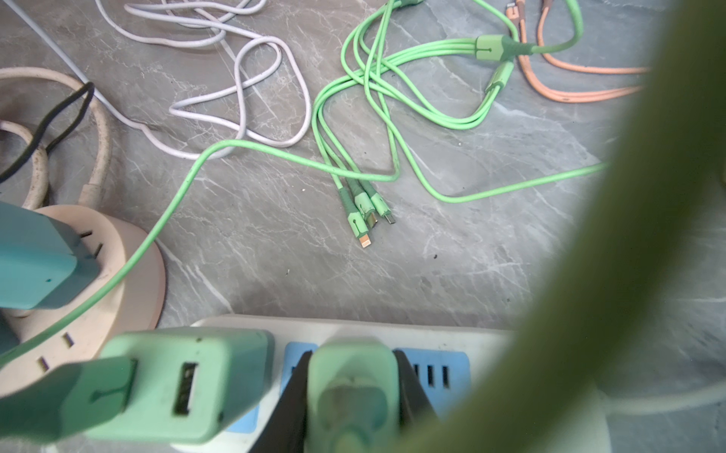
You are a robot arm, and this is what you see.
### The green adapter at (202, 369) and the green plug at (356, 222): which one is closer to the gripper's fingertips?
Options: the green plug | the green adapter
the green adapter

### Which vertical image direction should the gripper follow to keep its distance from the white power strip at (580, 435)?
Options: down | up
up

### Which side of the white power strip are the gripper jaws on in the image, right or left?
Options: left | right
left

